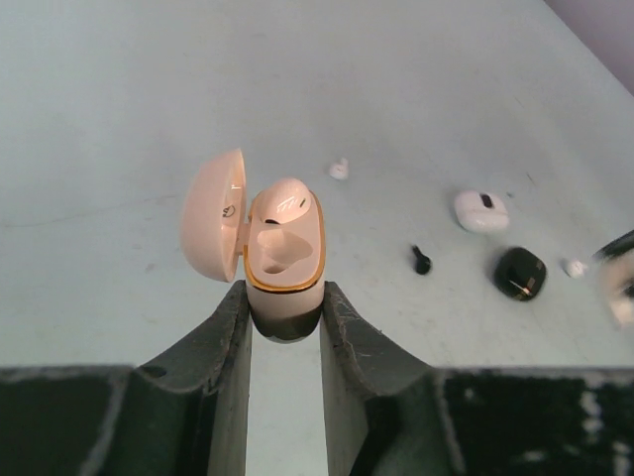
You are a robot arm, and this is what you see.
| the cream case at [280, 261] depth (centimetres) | 11.7 |
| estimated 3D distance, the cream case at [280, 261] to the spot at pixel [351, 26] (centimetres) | 53.5 |
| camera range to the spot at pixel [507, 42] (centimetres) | 65.9 |
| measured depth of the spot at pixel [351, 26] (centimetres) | 56.5 |
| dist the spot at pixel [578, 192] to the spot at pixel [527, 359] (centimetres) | 24.6 |
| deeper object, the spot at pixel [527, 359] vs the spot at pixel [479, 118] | spot at pixel [479, 118] |
